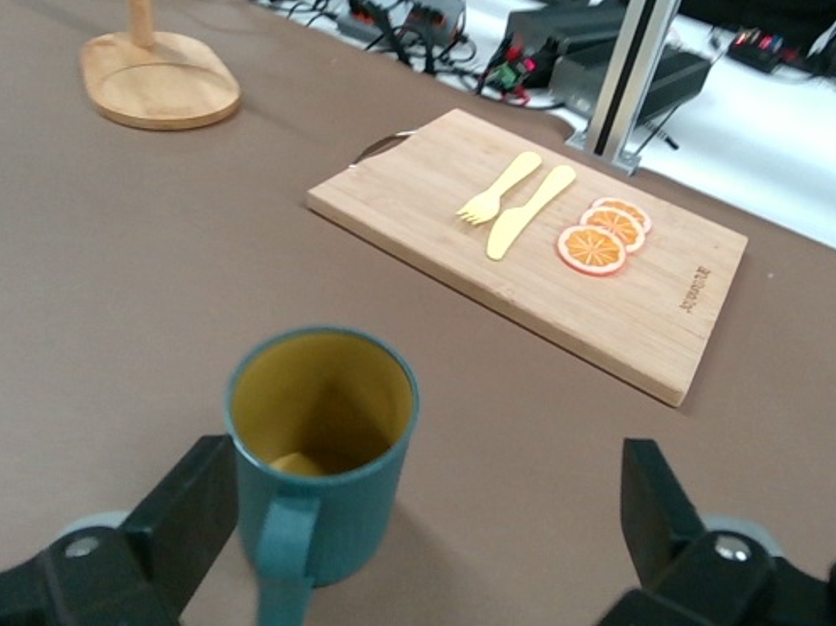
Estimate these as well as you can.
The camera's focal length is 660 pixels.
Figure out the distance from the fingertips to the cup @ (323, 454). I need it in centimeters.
approximately 22.0 centimeters

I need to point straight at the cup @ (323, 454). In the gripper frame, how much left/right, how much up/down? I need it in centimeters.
left 7.1 centimeters, down 8.0 centimeters

